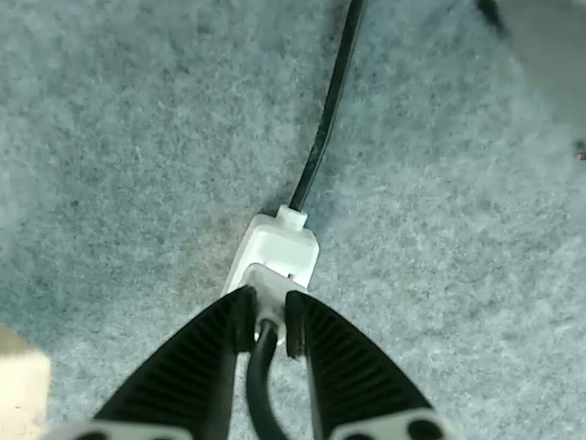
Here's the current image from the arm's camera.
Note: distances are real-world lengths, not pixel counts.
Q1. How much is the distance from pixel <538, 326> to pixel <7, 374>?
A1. approx. 250 millimeters

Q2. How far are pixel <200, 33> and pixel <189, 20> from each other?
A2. approx. 5 millimeters

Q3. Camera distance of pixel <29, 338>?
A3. approx. 173 millimeters

